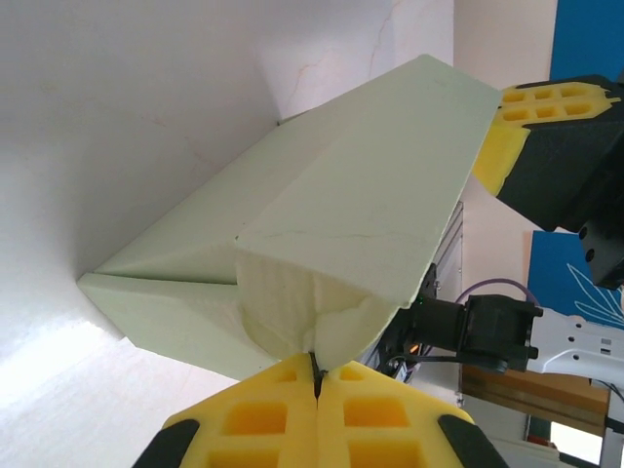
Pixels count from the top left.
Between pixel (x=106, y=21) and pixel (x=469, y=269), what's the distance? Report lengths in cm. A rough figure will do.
79 cm or so.
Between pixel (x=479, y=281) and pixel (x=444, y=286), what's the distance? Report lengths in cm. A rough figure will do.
17 cm or so.
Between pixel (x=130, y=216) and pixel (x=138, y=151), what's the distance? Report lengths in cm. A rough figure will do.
3 cm or so.
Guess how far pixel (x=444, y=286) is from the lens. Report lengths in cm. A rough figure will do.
Maybe 68 cm.
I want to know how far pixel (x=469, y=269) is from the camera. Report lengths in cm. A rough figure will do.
It's about 81 cm away.
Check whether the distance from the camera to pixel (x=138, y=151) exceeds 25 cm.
nope
